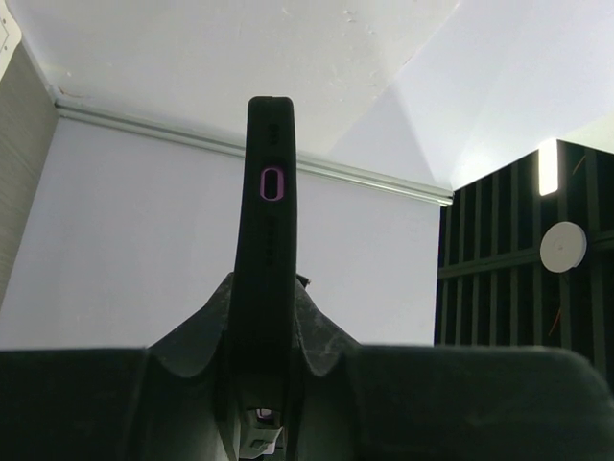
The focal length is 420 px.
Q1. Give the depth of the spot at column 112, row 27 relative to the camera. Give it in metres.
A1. 0.597 m

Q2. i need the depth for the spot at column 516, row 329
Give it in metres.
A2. 2.269 m

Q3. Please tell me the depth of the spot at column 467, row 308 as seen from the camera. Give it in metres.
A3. 2.692 m

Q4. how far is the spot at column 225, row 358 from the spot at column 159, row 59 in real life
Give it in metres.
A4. 0.702 m

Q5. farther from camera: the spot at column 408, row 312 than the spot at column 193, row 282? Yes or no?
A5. yes

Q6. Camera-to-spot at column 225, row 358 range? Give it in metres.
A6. 0.072 m

